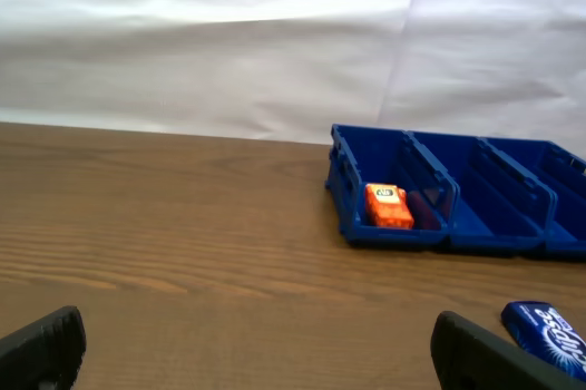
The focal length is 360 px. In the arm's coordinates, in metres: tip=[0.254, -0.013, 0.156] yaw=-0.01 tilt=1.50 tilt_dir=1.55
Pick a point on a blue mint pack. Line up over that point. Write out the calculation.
Blue mint pack: pixel (544, 333)
Where the gripper would land: below the picture
Gap right in the picture ≈ 0.232 m
Gap up in the picture ≈ 0.132 m
Picture right, in the arm's axes = (cos(yaw), sin(yaw)) = (cos(-0.01), sin(-0.01)) = (1.000, -0.010)
Picture up, in the arm's axes = (-sin(yaw), cos(yaw)) = (0.010, 1.000)
Move = gap right × picture right + gap up × picture up = 0.232 × (1.000, -0.010) + 0.132 × (0.010, 1.000) = (0.233, 0.130) m
New position = tip + move = (0.254, -0.013) + (0.233, 0.130) = (0.487, 0.117) m
Distance to move = √(0.233² + 0.130²) = 0.267 m
Lined up before the move (within 0.02 m)? 0.267 ≥ 0.02, so no
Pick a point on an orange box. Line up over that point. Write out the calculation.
Orange box: pixel (386, 197)
Where the gripper would land: below the picture
Gap right in the picture ≈ 0.139 m
Gap up in the picture ≈ 0.278 m
Picture right, in the arm's axes = (cos(yaw), sin(yaw)) = (cos(-0.01), sin(-0.01)) = (1.000, -0.010)
Picture up, in the arm's axes = (-sin(yaw), cos(yaw)) = (0.010, 1.000)
Move = gap right × picture right + gap up × picture up = 0.139 × (1.000, -0.010) + 0.278 × (0.010, 1.000) = (0.142, 0.277) m
New position = tip + move = (0.254, -0.013) + (0.142, 0.277) = (0.396, 0.264) m
Distance to move = √(0.142² + 0.277²) = 0.311 m
Lined up before the move (within 0.02 m)? 0.311 ≥ 0.02, so no
